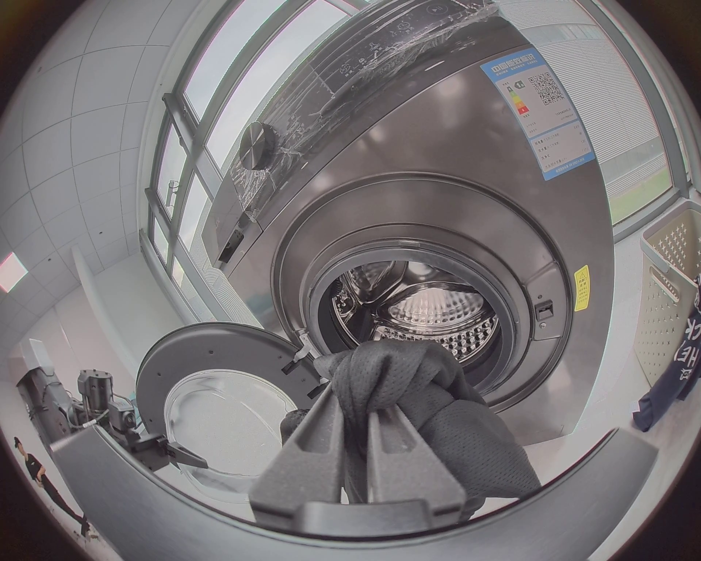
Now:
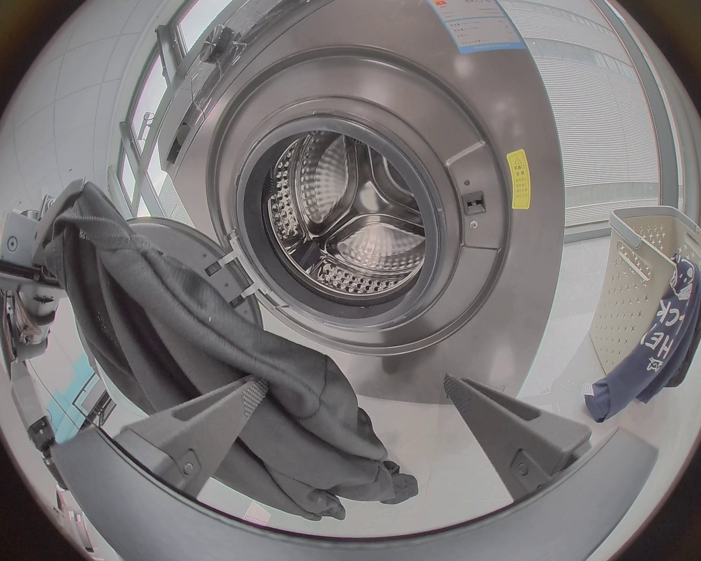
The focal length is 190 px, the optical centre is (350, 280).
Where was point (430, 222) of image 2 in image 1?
[508, 330]
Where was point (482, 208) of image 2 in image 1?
[550, 313]
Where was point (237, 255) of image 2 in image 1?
[308, 348]
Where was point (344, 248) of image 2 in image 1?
[396, 311]
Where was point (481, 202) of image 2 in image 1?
[550, 308]
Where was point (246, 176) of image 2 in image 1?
[320, 291]
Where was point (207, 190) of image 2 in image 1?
[272, 294]
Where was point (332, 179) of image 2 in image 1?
hidden
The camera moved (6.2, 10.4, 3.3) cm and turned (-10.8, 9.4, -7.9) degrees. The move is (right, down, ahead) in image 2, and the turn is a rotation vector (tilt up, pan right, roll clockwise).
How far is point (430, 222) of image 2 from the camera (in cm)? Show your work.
In image 1: (508, 330)
Lens distortion: too large to triangulate
Estimated depth ≈ 18.6 cm
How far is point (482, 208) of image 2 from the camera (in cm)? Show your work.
In image 1: (550, 313)
Lens distortion: too large to triangulate
Estimated depth ≈ 15.8 cm
